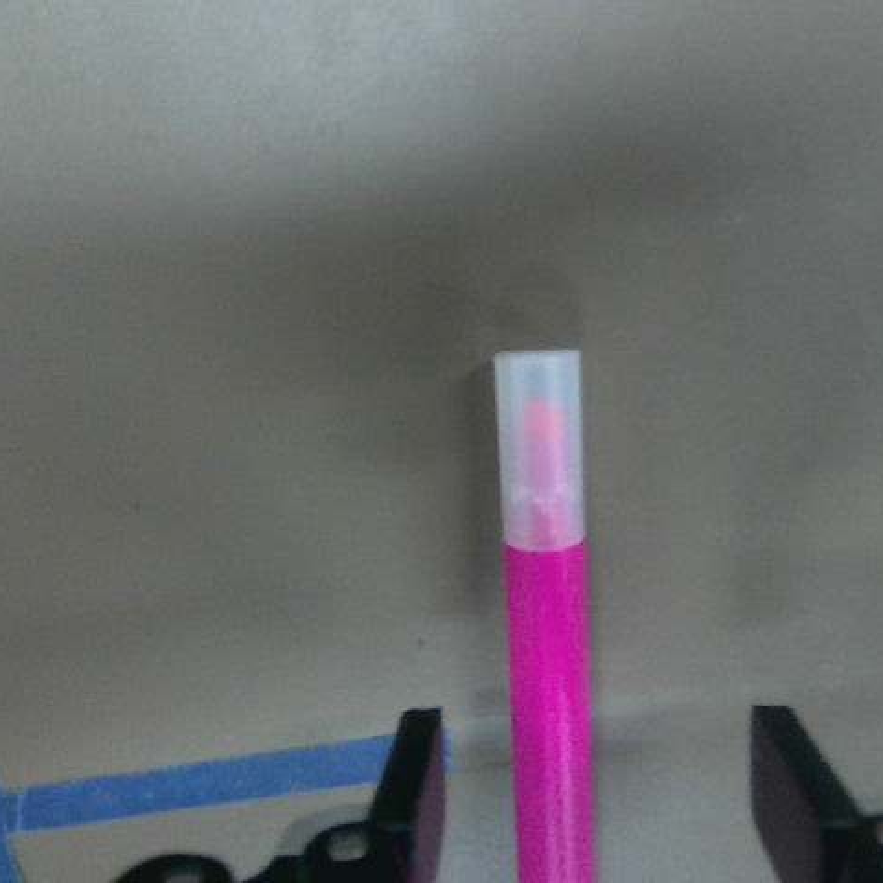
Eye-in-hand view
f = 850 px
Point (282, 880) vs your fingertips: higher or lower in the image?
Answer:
lower
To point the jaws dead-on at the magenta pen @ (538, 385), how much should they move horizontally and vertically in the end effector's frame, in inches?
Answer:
left by 0.4, up by 2.7
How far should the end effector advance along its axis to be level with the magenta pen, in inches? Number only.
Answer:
0.6
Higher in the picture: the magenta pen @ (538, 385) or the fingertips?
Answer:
the magenta pen @ (538, 385)
